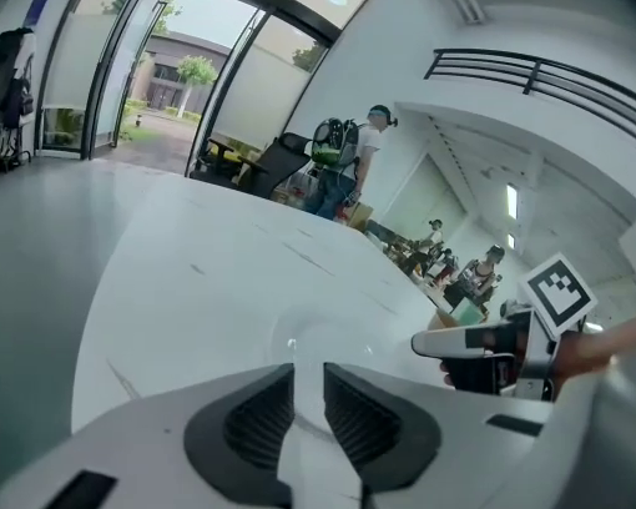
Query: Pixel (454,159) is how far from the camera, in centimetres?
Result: approx. 333.4 centimetres
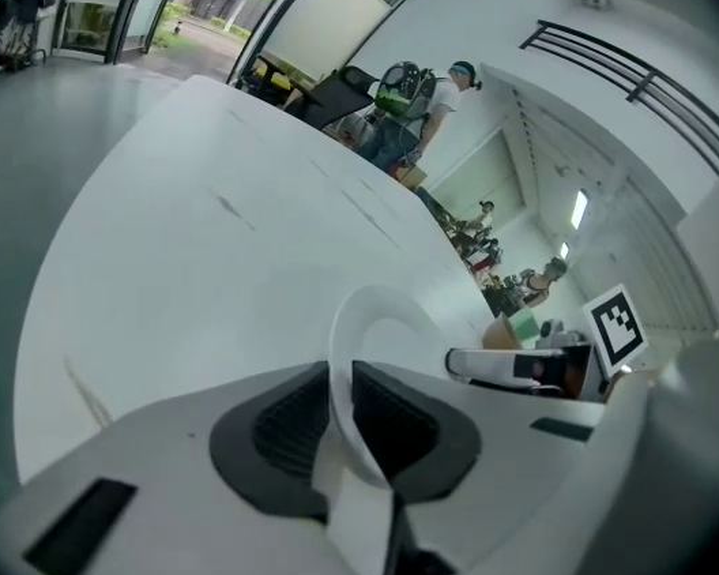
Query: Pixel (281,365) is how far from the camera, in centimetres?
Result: approx. 10.3 centimetres
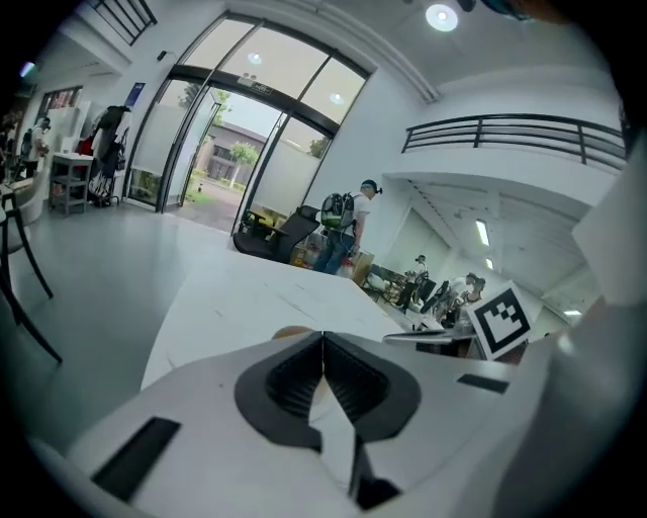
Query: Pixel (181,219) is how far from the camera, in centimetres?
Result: approx. 220.7 centimetres
